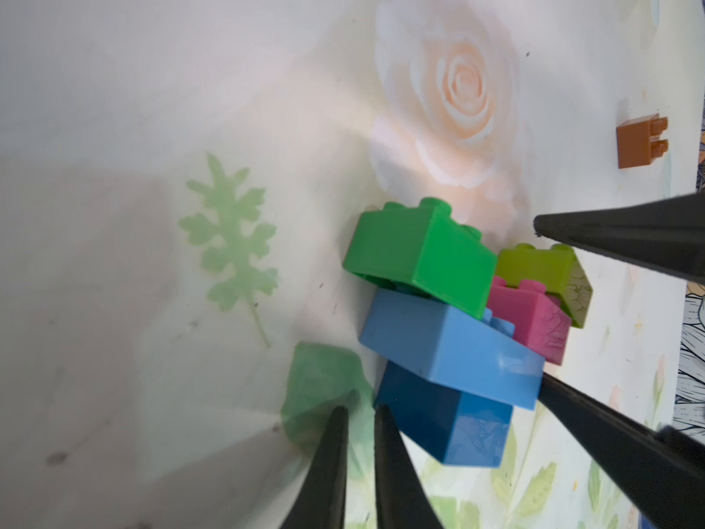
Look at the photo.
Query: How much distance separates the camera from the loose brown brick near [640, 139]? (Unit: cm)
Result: 22.2
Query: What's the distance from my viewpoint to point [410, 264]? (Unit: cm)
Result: 8.1
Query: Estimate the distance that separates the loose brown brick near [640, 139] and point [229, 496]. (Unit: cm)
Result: 33.2
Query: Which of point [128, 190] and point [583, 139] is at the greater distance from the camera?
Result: point [583, 139]
